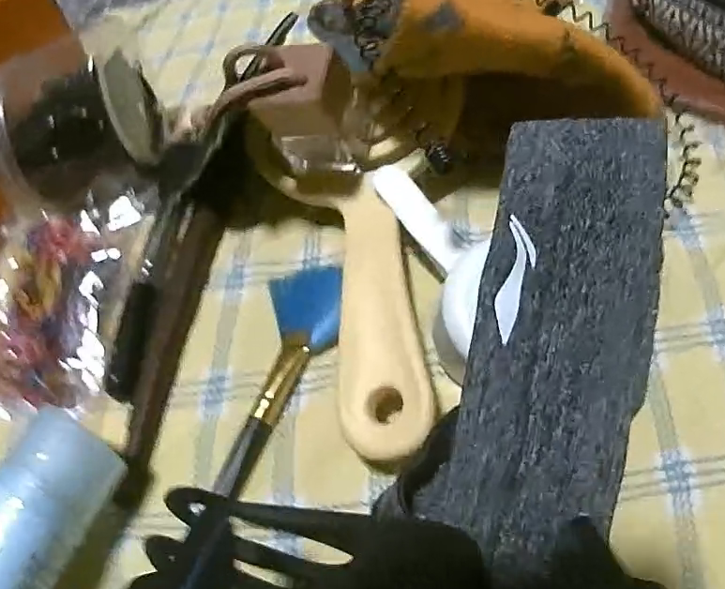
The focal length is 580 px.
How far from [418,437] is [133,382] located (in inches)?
4.19

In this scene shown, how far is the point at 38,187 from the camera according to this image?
21.8 cm

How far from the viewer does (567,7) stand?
282 mm

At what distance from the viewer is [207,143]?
189 mm

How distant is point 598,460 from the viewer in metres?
0.134

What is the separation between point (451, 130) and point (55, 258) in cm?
16.4

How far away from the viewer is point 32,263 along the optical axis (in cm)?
21.5

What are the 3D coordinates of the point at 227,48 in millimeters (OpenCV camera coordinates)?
(-81, -149, 319)

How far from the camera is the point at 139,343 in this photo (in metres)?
0.199

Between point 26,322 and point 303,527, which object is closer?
point 303,527

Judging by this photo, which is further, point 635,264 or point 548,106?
point 548,106

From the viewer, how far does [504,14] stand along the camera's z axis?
0.515ft

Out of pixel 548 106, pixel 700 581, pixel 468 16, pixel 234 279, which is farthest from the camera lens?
pixel 234 279

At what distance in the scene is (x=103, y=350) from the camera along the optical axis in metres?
0.206

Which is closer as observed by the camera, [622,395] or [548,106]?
[622,395]

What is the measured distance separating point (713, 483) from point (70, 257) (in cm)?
24.8

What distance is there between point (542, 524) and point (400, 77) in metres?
0.144

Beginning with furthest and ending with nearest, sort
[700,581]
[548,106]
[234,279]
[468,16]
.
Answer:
[234,279]
[548,106]
[468,16]
[700,581]

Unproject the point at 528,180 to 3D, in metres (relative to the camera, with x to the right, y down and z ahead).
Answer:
(0.046, -0.033, 0.156)

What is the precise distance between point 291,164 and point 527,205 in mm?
95

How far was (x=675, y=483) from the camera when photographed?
0.142 meters

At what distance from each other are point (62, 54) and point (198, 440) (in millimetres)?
177

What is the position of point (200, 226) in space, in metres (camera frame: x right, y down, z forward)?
(-0.065, -0.028, 0.226)
